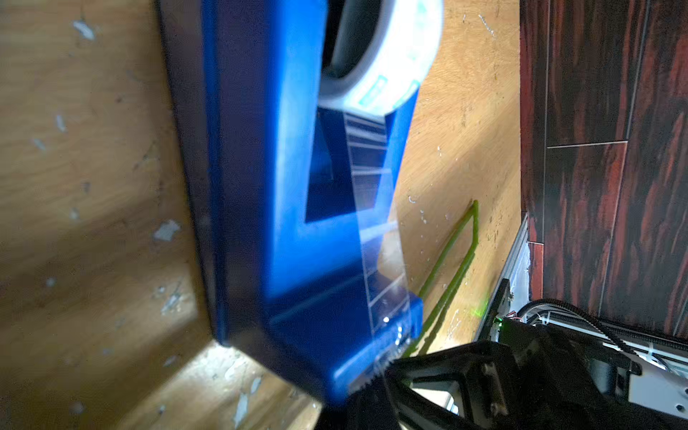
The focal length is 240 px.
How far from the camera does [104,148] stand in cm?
7.0

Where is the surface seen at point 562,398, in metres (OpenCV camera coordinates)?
(0.108, 0.087, 0.123)

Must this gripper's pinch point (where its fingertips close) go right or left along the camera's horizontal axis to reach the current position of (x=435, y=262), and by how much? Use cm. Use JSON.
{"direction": "right", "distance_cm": 8.7}

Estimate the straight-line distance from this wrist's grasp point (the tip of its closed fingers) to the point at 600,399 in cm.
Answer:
13.7

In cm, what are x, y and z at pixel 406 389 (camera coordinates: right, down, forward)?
(1.6, 4.6, 6.8)

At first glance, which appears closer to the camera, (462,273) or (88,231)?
(88,231)

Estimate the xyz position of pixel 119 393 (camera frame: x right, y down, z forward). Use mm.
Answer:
(-73, 53, 76)

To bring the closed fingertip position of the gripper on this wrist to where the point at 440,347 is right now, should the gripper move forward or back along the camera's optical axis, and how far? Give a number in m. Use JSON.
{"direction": "forward", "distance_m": 0.176}

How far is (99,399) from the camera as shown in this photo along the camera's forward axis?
0.073m

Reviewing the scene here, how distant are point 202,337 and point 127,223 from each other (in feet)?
0.155

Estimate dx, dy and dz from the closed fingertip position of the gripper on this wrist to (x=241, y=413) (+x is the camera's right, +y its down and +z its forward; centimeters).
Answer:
(-4.8, 3.2, 1.2)

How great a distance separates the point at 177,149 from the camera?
82mm

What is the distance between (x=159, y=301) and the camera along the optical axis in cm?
8.2

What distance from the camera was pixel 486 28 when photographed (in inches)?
11.76

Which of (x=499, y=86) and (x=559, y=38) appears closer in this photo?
(x=499, y=86)

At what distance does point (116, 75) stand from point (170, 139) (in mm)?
19

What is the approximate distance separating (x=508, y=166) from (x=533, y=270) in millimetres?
318

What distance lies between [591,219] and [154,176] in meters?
0.688

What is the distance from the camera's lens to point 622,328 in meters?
0.540

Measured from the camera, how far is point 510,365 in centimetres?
16.1

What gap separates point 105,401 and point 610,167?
0.672 metres

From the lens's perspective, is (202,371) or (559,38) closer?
(202,371)

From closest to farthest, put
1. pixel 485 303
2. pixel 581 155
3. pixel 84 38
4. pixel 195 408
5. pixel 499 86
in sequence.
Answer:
pixel 84 38
pixel 195 408
pixel 499 86
pixel 485 303
pixel 581 155

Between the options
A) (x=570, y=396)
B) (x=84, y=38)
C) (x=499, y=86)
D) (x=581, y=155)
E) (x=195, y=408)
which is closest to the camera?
(x=84, y=38)

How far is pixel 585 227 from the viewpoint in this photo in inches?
19.63

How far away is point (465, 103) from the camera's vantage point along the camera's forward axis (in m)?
0.268

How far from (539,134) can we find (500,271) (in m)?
0.266
